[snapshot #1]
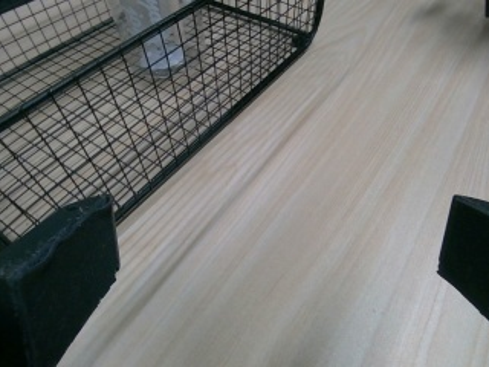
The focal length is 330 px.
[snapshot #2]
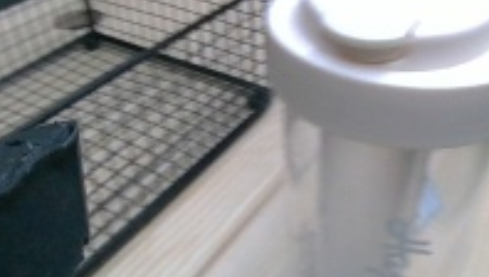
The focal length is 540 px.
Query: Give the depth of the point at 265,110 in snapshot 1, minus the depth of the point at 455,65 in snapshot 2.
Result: 15.0 cm
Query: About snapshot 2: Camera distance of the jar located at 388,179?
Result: 15.2 cm
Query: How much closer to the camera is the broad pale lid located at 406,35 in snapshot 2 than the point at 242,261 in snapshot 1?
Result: 7.3 cm
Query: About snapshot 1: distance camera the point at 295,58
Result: 32.2 cm
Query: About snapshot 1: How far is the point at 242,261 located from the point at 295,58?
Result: 21.4 cm
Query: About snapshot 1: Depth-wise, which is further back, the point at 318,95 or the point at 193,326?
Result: the point at 318,95
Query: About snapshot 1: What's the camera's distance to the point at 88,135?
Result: 26.6 cm
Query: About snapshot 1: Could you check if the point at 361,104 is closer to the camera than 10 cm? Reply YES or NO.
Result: NO
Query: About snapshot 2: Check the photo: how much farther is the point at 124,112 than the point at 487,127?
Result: 27.6 cm
